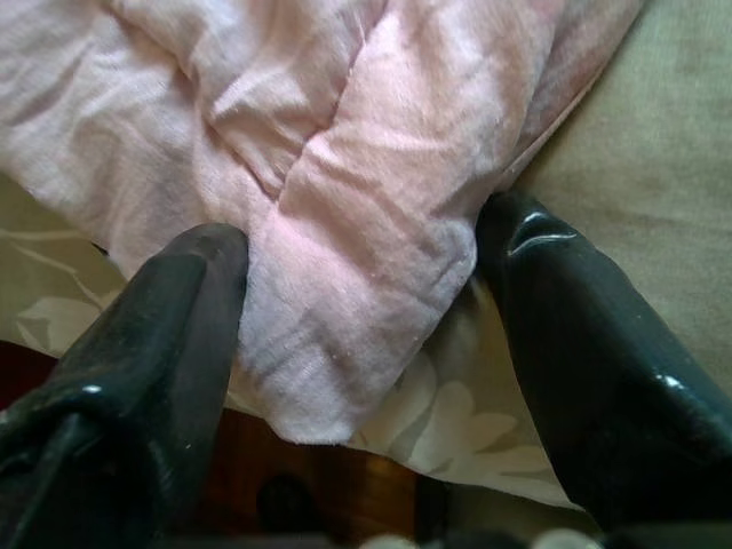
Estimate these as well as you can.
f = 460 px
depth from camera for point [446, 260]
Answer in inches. Somewhere near 3.4 in.
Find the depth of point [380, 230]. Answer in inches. 3.2 in.
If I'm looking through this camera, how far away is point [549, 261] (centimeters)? 7.5 cm from the camera.
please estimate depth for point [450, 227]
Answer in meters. About 0.084 m.
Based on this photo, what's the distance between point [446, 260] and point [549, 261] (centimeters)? I'd say 1.9 cm.
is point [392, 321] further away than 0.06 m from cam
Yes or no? yes
